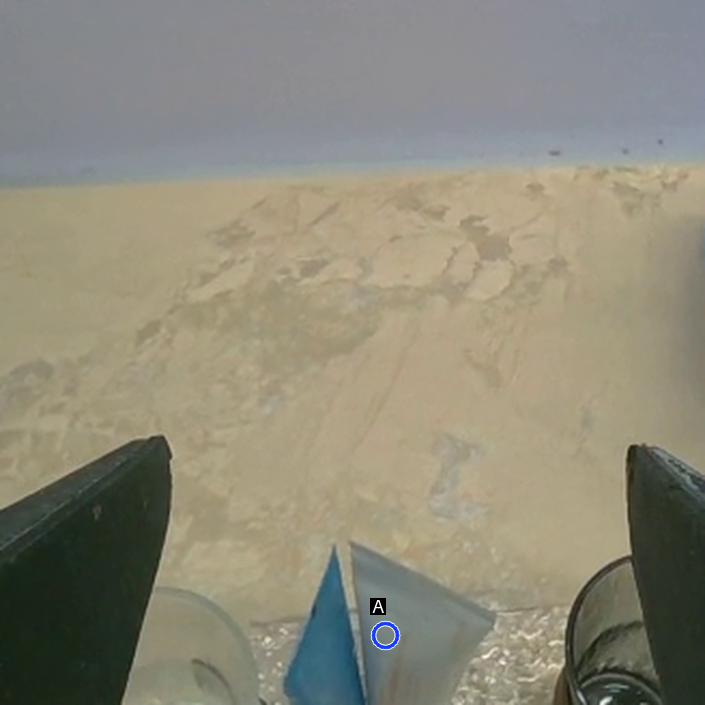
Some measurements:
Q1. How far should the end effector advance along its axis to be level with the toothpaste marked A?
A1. 2.9 cm

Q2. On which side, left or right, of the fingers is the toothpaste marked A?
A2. Left

